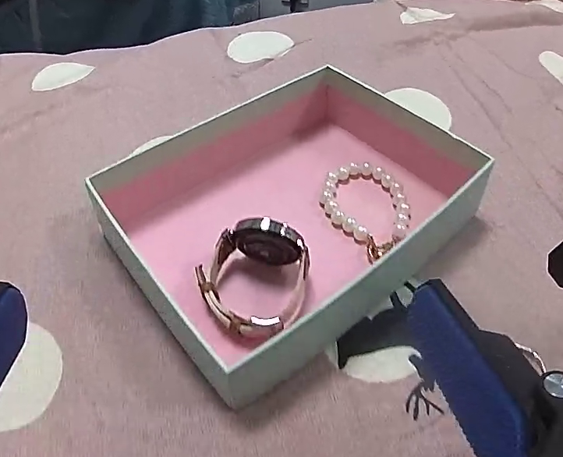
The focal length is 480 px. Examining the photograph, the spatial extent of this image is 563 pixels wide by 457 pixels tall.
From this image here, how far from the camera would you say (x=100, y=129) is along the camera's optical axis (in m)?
0.358

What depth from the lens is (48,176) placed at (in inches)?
12.48

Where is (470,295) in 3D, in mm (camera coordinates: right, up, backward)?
(109, -42, -261)

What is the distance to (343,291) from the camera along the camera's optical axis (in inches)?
8.31

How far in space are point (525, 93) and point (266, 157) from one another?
247mm

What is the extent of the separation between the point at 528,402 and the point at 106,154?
0.328m

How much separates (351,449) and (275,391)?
0.157 feet

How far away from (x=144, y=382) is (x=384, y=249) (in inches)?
6.11

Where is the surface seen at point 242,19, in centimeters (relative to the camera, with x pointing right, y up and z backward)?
(-8.9, 52.1, -111.6)

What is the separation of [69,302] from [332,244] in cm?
15.7

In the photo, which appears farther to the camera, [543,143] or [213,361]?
[543,143]

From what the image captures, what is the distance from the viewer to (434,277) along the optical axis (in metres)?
0.272

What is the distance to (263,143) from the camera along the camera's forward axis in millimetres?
342

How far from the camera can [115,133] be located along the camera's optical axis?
356 millimetres

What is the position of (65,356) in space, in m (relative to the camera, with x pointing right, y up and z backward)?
(-0.107, -0.069, -0.222)

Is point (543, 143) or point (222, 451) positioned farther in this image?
point (543, 143)

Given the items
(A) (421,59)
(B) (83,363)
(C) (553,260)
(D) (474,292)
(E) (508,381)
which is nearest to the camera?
(E) (508,381)

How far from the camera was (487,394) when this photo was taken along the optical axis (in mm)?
80

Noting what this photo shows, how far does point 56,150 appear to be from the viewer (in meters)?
0.338

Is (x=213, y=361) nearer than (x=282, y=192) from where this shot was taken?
Yes

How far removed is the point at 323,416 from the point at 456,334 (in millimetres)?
140

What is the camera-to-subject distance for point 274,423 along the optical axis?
0.214m

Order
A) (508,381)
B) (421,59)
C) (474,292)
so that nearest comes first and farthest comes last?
(508,381), (474,292), (421,59)
